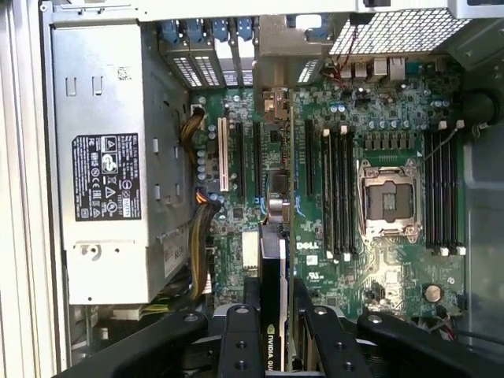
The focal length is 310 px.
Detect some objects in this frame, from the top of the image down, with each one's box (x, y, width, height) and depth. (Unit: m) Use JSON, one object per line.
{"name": "metal computer case", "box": [0, 0, 504, 376], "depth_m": 0.403}
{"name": "green motherboard", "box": [192, 62, 273, 257], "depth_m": 0.369}
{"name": "black cable bundle", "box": [180, 107, 25, 59], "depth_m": 0.307}
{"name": "silver CPU socket", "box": [358, 159, 64, 84], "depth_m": 0.372}
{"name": "black cable bundle", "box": [170, 192, 51, 119], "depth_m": 0.295}

